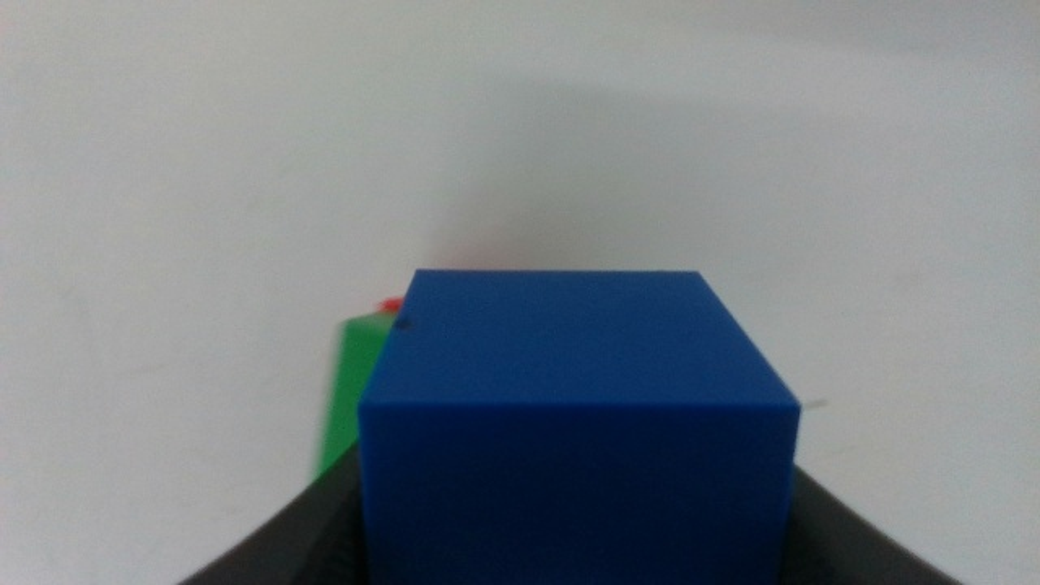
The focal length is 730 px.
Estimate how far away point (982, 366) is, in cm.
27.4
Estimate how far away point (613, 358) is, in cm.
10.3
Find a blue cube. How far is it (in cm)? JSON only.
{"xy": [579, 426], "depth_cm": 8.9}
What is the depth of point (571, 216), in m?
0.283
